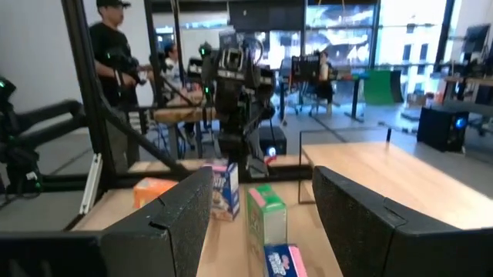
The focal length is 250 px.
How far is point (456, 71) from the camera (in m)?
3.215
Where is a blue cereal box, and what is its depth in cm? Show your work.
Location: (225, 210)
Opposite edges: (219, 159), (229, 220)
Apparent span = √((229 − 219)² + (220 − 159)²) = 62 px
Real span ≈ 13.3 cm
Depth = focal length × real span ÷ apparent span = 250 × 13.3 ÷ 62 = 53.6 cm
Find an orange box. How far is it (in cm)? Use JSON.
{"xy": [151, 187], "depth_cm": 44.6}
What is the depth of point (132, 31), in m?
3.716
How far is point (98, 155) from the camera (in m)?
0.670
